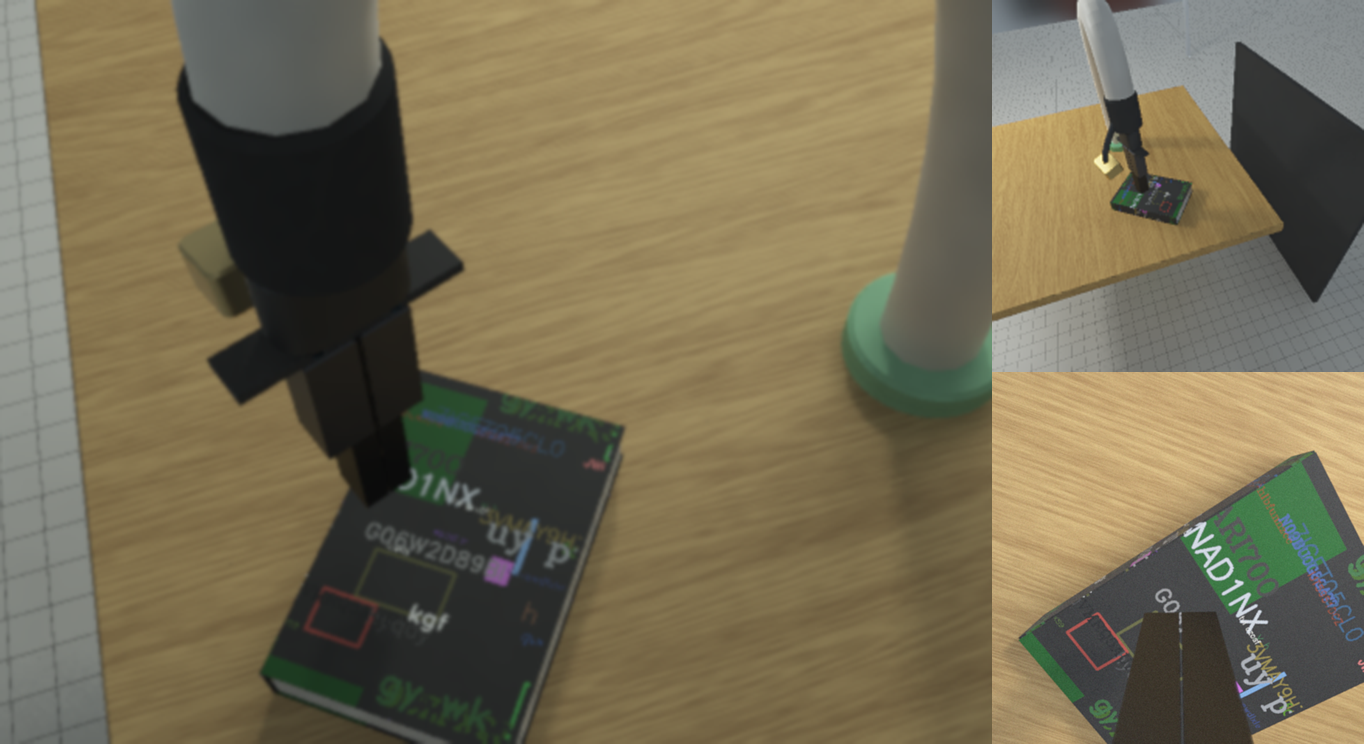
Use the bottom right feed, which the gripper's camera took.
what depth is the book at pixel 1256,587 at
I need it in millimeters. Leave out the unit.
146
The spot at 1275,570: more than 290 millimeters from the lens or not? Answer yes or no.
no
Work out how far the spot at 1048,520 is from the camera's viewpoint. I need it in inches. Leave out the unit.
6.8
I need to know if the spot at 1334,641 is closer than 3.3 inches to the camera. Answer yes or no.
no
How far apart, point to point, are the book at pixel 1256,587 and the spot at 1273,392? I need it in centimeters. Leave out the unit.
10.3
